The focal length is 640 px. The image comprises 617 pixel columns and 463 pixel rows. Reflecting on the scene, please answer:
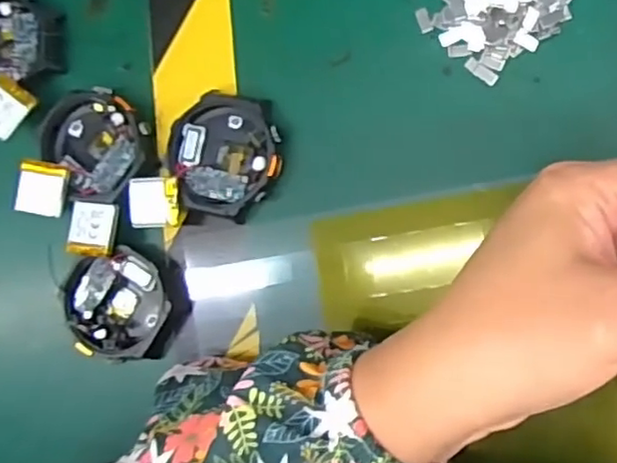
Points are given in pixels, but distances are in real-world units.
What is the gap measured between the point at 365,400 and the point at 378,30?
16.3 centimetres

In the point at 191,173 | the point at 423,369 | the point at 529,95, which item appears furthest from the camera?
the point at 191,173

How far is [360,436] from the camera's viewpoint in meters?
0.184

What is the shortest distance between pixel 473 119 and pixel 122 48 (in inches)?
6.63

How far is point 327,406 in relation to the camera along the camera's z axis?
0.631 ft

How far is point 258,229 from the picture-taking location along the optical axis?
29.2 centimetres

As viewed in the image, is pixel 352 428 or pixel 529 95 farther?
pixel 529 95

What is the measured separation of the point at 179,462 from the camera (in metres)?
0.216

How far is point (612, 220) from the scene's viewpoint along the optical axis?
17.8 cm

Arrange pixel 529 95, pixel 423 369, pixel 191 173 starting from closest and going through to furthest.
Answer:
pixel 423 369 < pixel 529 95 < pixel 191 173

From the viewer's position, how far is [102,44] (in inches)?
12.66

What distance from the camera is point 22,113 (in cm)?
32.4

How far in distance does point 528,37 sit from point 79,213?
0.209 meters

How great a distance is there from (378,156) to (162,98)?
0.106 m

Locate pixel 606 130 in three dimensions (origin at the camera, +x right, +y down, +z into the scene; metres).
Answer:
(0.132, -0.045, 0.261)

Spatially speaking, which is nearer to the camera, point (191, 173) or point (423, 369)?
point (423, 369)

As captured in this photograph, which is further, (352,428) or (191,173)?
(191,173)

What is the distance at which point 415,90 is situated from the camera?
270 mm

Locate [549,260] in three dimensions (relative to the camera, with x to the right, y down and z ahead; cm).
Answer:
(6.7, 0.8, 16.6)

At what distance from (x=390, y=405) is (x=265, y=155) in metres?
0.137

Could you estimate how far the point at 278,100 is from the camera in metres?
0.291

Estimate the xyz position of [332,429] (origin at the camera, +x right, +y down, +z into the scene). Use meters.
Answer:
(0.008, 0.058, 0.190)

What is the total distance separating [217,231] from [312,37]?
0.096 metres
